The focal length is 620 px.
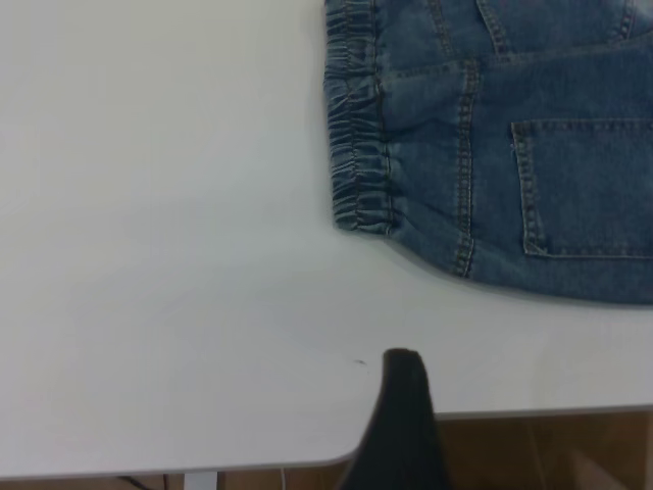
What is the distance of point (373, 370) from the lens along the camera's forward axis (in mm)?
433

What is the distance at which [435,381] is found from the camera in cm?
42.4

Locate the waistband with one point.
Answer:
(357,134)

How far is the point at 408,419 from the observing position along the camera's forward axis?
97mm

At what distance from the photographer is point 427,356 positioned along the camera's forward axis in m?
0.433

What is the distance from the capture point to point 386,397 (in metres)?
0.105
